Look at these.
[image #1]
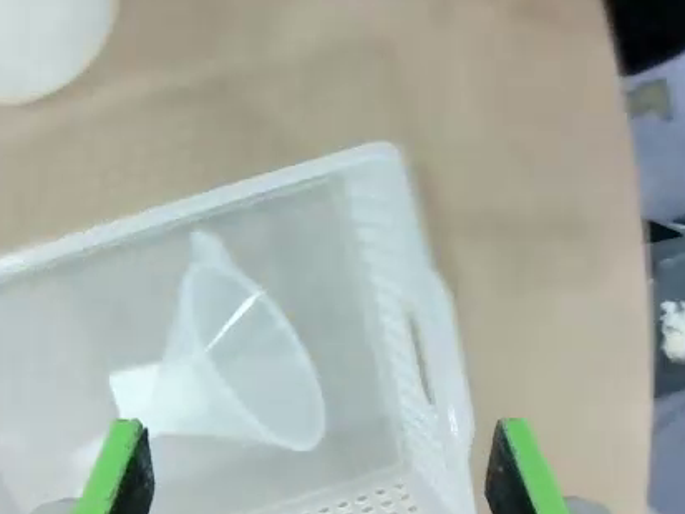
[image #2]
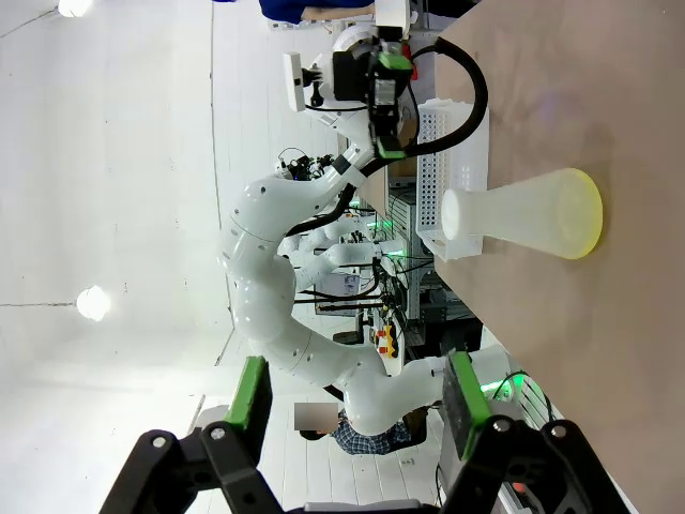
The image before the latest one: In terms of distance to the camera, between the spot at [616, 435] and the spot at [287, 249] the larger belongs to the spot at [616, 435].
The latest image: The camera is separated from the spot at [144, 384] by 340.5 cm.
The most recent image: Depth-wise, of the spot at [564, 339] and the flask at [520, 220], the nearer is the flask at [520, 220].
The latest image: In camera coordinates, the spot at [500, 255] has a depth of 61.7 cm.
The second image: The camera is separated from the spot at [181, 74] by 341.0 cm.
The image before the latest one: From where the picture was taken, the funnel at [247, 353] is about 32.5 cm away.
